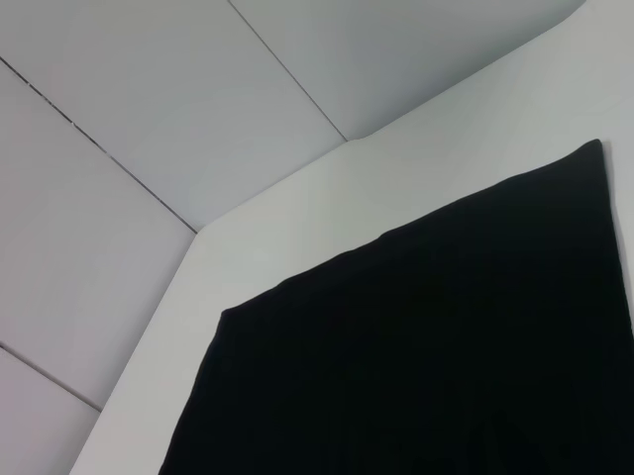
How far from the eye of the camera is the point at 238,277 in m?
0.928

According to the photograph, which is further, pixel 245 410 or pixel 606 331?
pixel 245 410

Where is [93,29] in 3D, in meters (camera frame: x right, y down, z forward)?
(-0.347, -0.317, 0.914)

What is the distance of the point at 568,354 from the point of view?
0.420 meters

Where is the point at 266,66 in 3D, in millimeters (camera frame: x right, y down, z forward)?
(-85, -260, 906)

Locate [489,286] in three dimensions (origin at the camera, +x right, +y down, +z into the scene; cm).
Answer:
(14.3, 4.1, 51.9)

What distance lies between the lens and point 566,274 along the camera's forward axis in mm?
469

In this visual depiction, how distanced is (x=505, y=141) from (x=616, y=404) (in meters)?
0.354

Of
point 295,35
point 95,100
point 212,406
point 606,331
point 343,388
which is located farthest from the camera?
point 95,100

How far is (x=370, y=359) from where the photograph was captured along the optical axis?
1.840 feet

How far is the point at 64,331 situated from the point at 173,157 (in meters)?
0.351

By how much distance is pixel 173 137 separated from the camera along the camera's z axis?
1.055m

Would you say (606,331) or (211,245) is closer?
(606,331)

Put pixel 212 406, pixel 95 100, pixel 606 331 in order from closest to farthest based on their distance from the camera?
pixel 606 331, pixel 212 406, pixel 95 100

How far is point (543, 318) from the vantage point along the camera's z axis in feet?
1.498

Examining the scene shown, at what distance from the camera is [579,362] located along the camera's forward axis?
41.0cm

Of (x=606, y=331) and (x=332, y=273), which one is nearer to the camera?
(x=606, y=331)

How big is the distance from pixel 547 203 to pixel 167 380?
57.3cm

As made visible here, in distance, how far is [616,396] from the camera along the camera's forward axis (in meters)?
0.376

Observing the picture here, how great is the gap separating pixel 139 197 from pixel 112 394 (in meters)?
0.381

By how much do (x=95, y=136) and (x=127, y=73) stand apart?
0.171 metres

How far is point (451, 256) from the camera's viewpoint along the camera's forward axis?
58.4cm

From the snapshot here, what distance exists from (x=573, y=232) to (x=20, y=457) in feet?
2.635
